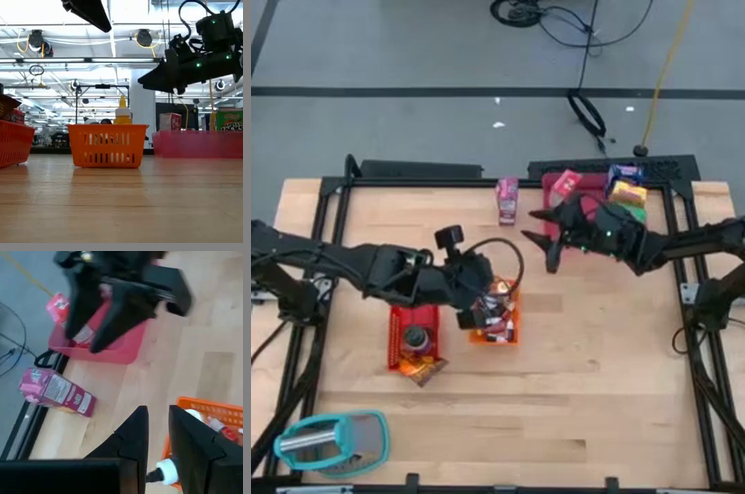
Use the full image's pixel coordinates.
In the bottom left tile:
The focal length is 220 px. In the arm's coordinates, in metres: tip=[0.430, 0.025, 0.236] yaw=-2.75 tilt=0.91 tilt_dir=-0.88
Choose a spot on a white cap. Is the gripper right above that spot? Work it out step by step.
White cap: at (166, 470)
Going straight down, the gripper lands at: (205, 465)
Gap right in the picture ≈ -0.037 m
Gap up in the picture ≈ -0.012 m
Picture right, in the arm's axes = (cos(yaw), sin(yaw)) = (cos(-2.75), sin(-2.75)) = (-0.924, -0.382)
Picture up, in the arm's axes = (-sin(yaw), cos(yaw)) = (0.382, -0.924)
Move = gap right × picture right + gap up × picture up = -0.037 × (-0.924, -0.382) + (-0.012) × (0.382, -0.924) = (0.030, 0.025) m
Target = tip + move = (0.430, 0.025) + (0.030, 0.025) = (0.460, 0.050) m
Distance to move = √(0.030² + 0.025²) = 0.039 m
Lined up (within 0.02 m)? 0.039 ≥ 0.02, so no
